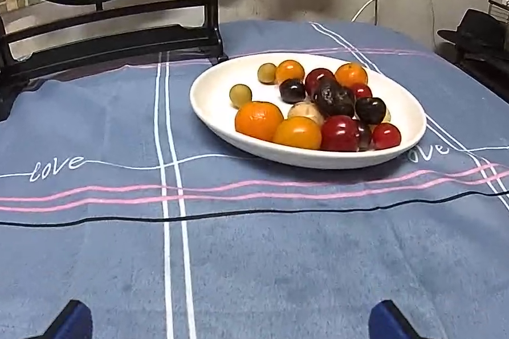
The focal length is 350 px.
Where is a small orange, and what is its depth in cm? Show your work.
Position in the image: (300, 130)
Endpoints: (277, 128), (321, 135)
Apparent size = √((321 - 277)² + (135 - 128)²) = 45 px
Physical size ≈ 3.7 cm
Depth = focal length × physical size / apparent size = 350 × 3.7 / 45 = 28.8 cm
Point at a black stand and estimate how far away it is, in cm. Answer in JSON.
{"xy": [199, 40], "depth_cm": 49.9}
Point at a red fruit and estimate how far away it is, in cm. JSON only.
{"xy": [338, 130], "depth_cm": 28.2}
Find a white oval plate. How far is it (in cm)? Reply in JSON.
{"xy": [230, 71], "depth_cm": 41.5}
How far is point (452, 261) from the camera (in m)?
0.22
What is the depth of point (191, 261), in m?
0.23
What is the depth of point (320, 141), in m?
0.28
